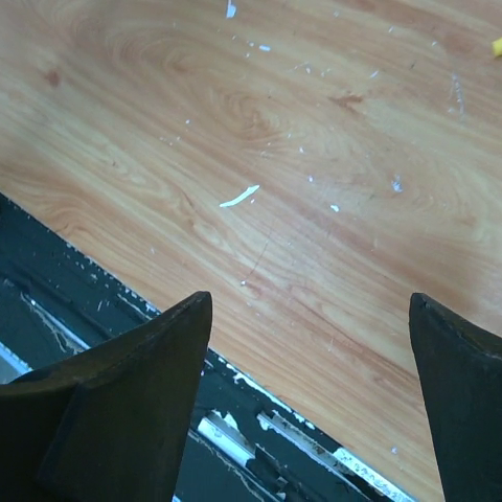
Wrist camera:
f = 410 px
> Which answer, left or right, is the mistaken side of the gripper where the yellow cap at [500, 46] sits in the camera view?
left
> Which image direction, right or left, takes a centred tool away from the yellow cap at [500, 46]?
left
